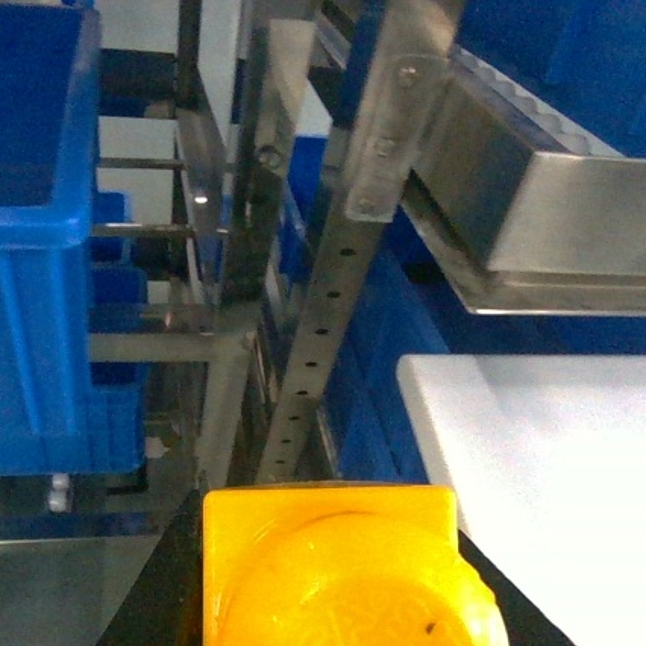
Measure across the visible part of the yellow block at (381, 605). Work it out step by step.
Actual span ~ 3.1 cm
Endpoints: (202, 605), (496, 605)
Span in the image = 496 - 202 = 294 px
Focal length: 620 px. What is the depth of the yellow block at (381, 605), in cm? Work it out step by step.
Distance = focal length * actual span / span in the image = 620 * 3.1 / 294 = 6.5 cm
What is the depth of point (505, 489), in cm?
40.2
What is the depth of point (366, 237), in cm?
46.2
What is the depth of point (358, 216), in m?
0.448
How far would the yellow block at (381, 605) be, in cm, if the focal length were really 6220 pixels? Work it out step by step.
Distance = focal length * actual span / span in the image = 6220 * 3.1 / 294 = 65.6 cm
